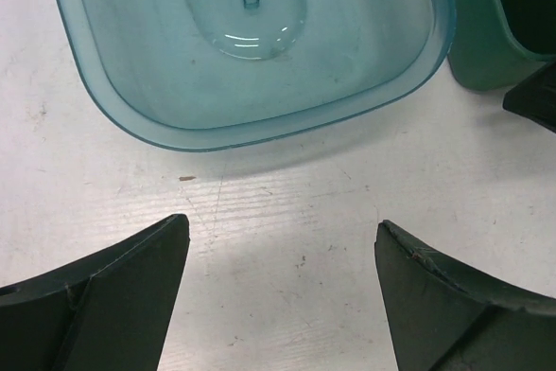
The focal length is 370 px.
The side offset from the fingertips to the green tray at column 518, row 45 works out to 153 mm right.
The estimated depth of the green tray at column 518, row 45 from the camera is 245 mm.
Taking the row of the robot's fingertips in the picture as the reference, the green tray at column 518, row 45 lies above it.
